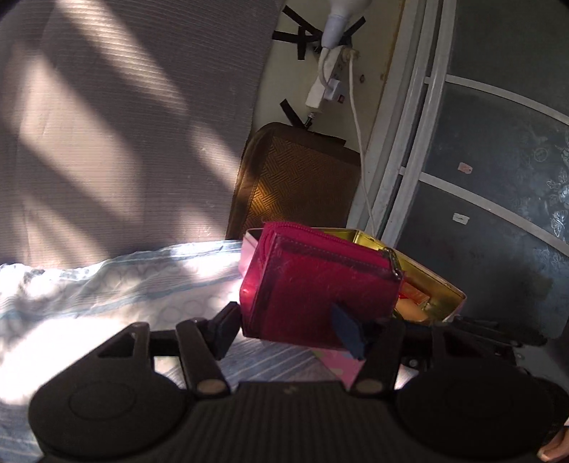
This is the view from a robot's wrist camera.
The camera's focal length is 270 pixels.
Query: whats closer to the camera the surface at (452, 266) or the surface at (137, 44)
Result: the surface at (137, 44)
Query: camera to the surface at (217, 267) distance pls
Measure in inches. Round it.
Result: 17 inches
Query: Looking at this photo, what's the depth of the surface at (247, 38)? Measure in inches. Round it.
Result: 14 inches
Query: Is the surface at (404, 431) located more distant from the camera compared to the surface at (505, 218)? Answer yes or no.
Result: no
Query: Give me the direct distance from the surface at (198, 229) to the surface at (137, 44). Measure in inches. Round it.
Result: 12 inches
